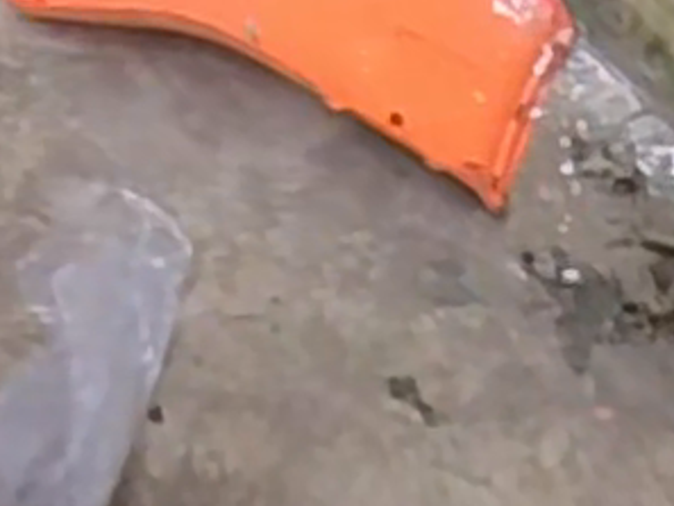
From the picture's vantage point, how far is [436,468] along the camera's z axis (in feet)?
4.247

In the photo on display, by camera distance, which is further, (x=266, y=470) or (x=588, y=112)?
(x=588, y=112)

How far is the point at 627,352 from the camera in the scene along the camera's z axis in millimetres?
1330

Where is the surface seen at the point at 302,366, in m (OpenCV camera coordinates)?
(-0.031, 0.102, 1.310)

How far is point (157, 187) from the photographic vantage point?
135.1 centimetres

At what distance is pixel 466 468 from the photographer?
51.10 inches

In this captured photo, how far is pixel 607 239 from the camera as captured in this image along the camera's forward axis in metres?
1.370

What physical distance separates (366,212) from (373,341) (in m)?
0.120

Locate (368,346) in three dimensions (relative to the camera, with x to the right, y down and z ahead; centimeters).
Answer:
(2.8, 8.4, 132.5)

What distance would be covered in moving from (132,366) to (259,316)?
0.129 meters

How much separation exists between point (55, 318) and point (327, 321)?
0.254m

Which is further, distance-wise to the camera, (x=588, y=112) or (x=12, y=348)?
(x=588, y=112)

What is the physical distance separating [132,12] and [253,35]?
0.135 m

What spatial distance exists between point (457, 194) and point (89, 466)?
42.0 centimetres

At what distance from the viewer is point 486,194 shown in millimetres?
1365

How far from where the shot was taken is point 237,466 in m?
1.273

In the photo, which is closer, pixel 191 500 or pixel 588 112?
pixel 191 500

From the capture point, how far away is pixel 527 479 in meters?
1.301

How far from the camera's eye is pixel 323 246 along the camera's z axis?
4.396ft

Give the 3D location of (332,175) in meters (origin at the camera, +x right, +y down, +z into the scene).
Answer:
(-0.004, -0.072, 1.354)

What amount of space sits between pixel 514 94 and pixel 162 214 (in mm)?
347
